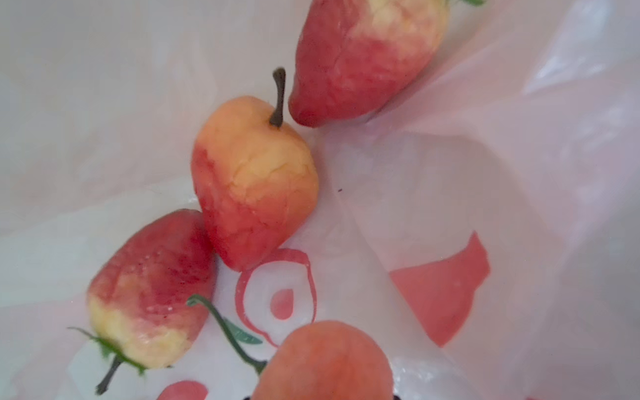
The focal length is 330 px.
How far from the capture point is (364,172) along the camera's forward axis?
15.3 cm

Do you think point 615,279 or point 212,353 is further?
point 212,353

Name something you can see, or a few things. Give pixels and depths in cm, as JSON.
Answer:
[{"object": "round pinkish cherry", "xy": [323, 373], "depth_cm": 7.4}]

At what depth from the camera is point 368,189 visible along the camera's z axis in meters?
0.150

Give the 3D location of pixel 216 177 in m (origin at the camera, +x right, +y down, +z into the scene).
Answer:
(-0.040, -0.008, 0.131)

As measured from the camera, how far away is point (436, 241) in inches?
5.15

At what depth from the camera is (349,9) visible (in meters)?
0.108

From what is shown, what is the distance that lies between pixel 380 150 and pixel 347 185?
0.83 inches

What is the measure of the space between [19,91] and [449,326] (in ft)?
1.137

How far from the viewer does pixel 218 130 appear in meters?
0.134

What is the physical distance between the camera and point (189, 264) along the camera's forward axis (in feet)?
0.512

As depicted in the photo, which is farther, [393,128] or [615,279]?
[393,128]

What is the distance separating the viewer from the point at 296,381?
0.242 ft

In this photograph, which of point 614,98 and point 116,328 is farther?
point 116,328

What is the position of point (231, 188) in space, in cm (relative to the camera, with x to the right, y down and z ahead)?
(-3.4, -0.4, 12.9)

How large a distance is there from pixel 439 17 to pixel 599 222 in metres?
0.082

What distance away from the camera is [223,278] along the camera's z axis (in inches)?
7.03

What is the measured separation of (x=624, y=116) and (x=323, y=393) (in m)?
0.125
